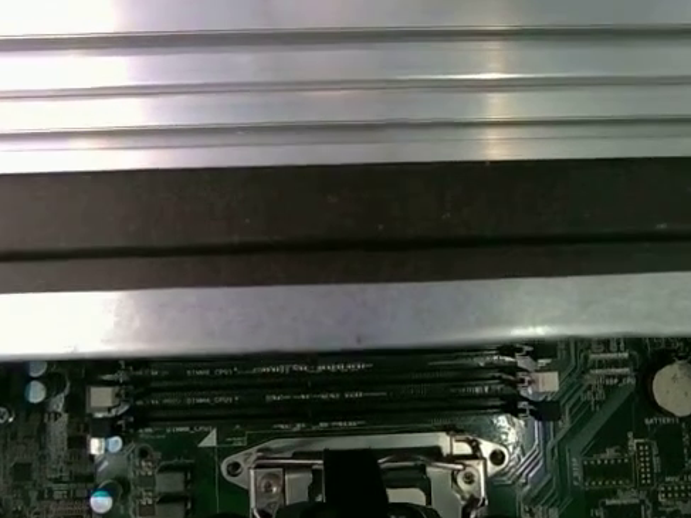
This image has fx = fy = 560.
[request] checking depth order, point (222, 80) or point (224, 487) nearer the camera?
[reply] point (224, 487)
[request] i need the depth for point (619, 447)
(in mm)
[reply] 209
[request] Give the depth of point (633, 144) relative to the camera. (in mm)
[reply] 240
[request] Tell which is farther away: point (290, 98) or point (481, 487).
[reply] point (290, 98)
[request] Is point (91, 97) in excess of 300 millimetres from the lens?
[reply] no
